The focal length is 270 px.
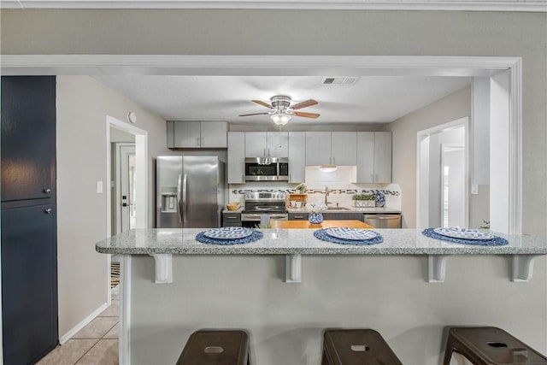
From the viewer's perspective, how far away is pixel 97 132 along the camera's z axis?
2.77 m

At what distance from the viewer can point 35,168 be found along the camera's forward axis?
205 cm

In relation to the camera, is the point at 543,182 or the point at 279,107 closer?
the point at 543,182

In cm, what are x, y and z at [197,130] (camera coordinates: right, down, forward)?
(-129, -89, 464)

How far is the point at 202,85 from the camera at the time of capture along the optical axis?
294cm

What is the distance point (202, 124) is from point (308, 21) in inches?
133

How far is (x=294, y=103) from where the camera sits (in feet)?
11.7

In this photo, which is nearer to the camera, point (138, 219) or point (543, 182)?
point (543, 182)

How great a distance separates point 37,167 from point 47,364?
1494mm

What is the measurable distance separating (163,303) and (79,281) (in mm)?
1580

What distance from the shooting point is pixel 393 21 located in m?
1.58

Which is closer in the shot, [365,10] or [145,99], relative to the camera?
[365,10]

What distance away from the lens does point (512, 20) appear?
1.59 meters

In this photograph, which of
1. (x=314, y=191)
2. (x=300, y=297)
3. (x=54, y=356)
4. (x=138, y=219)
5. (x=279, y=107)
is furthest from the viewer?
(x=314, y=191)

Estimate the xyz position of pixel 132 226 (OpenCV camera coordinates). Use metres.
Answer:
(-2.71, 0.86, 5.26)

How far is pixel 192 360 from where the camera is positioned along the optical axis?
1120 millimetres

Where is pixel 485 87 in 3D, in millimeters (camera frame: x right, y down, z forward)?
(1458, -651, 1870)

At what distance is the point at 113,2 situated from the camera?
1538 millimetres

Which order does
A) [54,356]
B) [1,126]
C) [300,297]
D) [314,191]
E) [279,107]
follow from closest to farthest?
[300,297]
[1,126]
[54,356]
[279,107]
[314,191]

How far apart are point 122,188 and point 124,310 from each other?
164 inches

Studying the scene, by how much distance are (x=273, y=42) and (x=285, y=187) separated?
11.8 feet

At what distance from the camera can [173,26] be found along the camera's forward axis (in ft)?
5.16

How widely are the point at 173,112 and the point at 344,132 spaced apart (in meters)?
2.81
